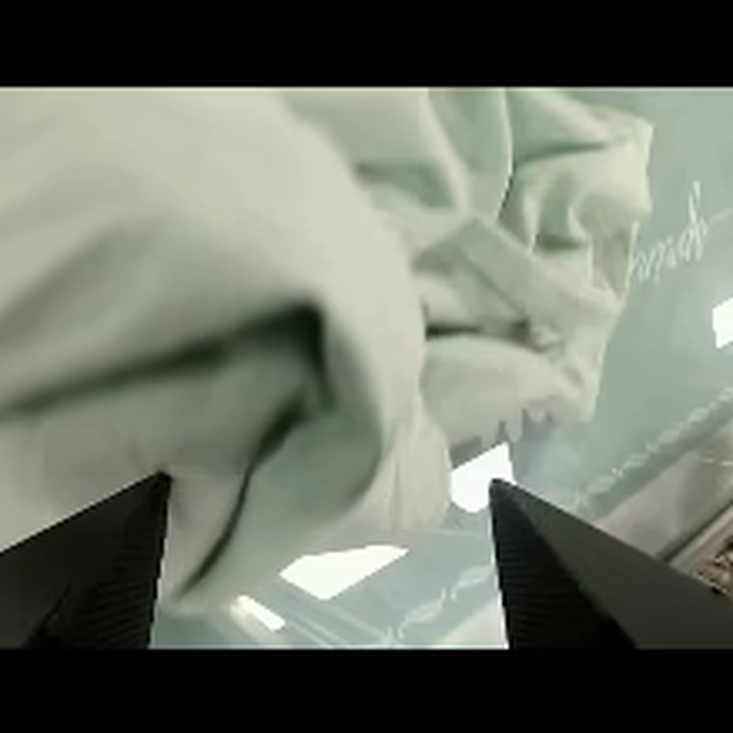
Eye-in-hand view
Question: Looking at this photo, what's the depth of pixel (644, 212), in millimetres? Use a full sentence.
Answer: Pixel (644, 212) is at a depth of 452mm.

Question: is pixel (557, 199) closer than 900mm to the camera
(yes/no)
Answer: yes

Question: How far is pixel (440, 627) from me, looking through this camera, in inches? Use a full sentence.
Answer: The z-distance from the camera to pixel (440, 627) is 15in.

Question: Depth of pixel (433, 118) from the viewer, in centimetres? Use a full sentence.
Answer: In camera coordinates, pixel (433, 118) has a depth of 36cm.

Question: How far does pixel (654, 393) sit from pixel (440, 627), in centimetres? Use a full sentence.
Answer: The segment joining pixel (440, 627) and pixel (654, 393) has a length of 20cm.

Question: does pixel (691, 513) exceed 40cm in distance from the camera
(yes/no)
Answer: yes

